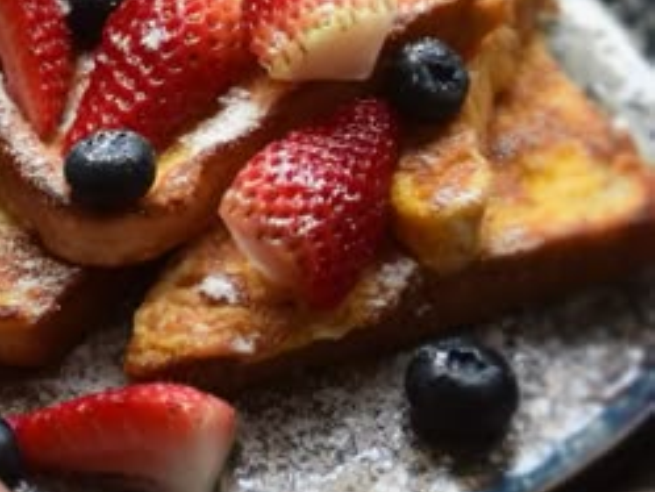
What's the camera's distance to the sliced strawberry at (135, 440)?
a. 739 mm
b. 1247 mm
a. 739 mm
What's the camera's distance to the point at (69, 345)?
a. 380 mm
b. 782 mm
b. 782 mm
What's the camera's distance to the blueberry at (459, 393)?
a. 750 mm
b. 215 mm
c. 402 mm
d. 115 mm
a. 750 mm
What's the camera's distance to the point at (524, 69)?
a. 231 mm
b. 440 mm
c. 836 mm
c. 836 mm
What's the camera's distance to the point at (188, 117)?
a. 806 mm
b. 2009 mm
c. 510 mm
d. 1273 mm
a. 806 mm
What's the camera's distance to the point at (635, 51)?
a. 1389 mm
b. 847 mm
b. 847 mm
